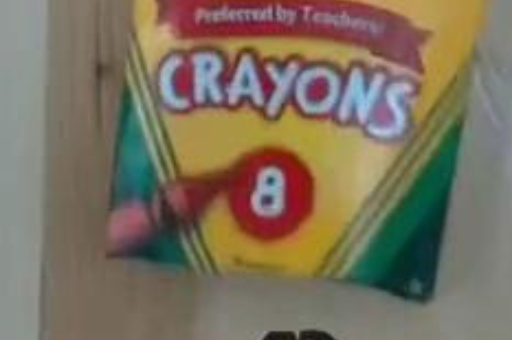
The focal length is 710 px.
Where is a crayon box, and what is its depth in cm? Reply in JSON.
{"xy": [282, 49], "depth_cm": 13.7}
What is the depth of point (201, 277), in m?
0.162
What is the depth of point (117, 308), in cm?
16.7
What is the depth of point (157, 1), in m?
0.143
